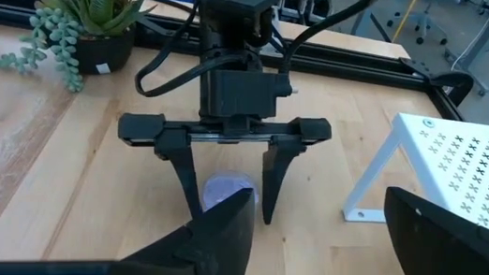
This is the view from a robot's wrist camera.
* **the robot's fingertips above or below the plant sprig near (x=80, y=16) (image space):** below
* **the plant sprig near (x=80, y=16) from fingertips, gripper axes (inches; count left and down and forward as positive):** 9, -3, 10
